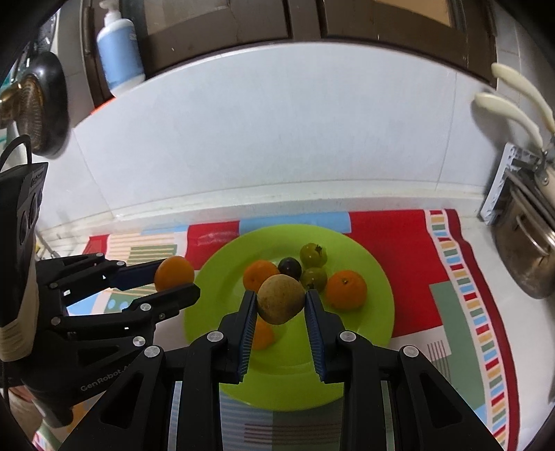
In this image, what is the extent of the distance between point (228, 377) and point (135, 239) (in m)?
0.358

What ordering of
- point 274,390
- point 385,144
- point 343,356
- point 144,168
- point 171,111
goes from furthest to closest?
point 144,168 → point 385,144 → point 171,111 → point 274,390 → point 343,356

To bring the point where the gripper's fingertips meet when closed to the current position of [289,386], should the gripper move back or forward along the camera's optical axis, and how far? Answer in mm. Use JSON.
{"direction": "forward", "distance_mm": 20}

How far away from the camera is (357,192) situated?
280mm

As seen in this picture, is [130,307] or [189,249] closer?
[130,307]

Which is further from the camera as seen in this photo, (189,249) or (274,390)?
(189,249)

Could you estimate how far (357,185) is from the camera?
27.9 centimetres

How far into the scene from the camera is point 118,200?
30.3 centimetres

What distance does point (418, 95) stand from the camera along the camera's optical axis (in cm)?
17.8

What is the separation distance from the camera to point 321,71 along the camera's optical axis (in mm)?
178

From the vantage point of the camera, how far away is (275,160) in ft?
0.857

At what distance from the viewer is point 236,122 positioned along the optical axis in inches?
8.86

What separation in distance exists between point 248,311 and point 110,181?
1.175 ft

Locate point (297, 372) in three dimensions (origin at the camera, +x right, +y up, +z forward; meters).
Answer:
(0.015, -0.118, 0.162)

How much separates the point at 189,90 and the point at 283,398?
32.8 centimetres

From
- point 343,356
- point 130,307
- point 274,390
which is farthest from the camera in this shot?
point 274,390

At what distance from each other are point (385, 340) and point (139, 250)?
37.4 centimetres

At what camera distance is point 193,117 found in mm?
216

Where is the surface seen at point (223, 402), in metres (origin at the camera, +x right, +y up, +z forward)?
(-0.054, -0.153, 0.151)

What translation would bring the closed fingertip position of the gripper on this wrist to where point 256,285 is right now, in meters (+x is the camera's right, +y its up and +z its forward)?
(-0.025, -0.010, 0.078)

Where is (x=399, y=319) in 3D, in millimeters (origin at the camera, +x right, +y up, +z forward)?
(127, -86, 190)

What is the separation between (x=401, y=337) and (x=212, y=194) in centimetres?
30.4

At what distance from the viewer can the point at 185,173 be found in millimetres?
274

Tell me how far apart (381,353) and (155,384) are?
0.080 metres

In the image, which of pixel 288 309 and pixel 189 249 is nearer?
pixel 288 309

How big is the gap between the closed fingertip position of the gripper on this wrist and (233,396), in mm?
105

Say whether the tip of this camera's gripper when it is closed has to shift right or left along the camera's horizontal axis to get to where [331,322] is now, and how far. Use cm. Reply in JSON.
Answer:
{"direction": "right", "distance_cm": 2.0}
